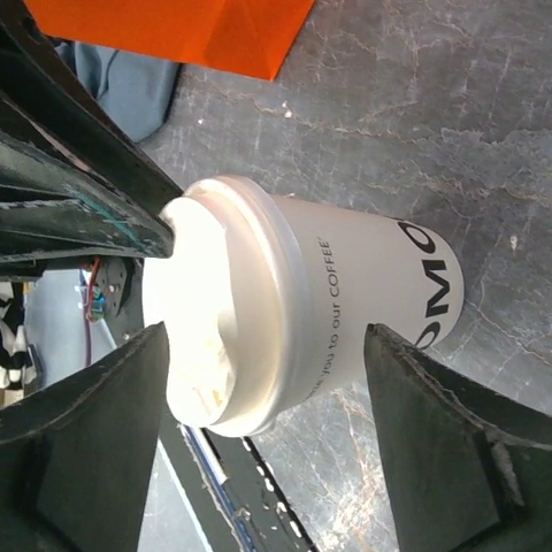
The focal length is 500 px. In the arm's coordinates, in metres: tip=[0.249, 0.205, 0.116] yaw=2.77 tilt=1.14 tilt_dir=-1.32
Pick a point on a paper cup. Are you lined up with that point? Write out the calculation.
Paper cup: at (289, 270)
Spot straight below the gripper: (265, 333)
Offset right in the image ≈ 0.009 m
Offset up in the image ≈ 0.019 m
Image right, in the arm's axes = (cos(yaw), sin(yaw)) = (cos(2.77), sin(2.77)) = (-0.932, 0.363)
Image up, in the arm's axes = (-sin(yaw), cos(yaw)) = (-0.363, -0.932)
Move = offset right × image right + offset up × image up = 0.009 × (-0.932, 0.363) + 0.019 × (-0.363, -0.932) = (-0.015, -0.014) m
New position = tip + move = (0.249, 0.205) + (-0.015, -0.014) = (0.234, 0.191) m
Distance to move = √((-0.015)² + (-0.014)²) = 0.021 m
Lined up (within 0.02 m)? 0.021 ≥ 0.02, so no
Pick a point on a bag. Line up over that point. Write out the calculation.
Bag: at (228, 35)
Spot straight below the gripper: (265, 333)
Offset right in the image ≈ -0.118 m
Offset up in the image ≈ 0.144 m
Image right, in the arm's axes = (cos(yaw), sin(yaw)) = (cos(2.77), sin(2.77)) = (-0.932, 0.363)
Image up, in the arm's axes = (-sin(yaw), cos(yaw)) = (-0.363, -0.932)
Move = offset right × image right + offset up × image up = -0.118 × (-0.932, 0.363) + 0.144 × (-0.363, -0.932) = (0.058, -0.177) m
New position = tip + move = (0.249, 0.205) + (0.058, -0.177) = (0.307, 0.028) m
Distance to move = √(0.058² + (-0.177)²) = 0.186 m
Already lined up (within 0.02 m)? 0.186 ≥ 0.02, so no
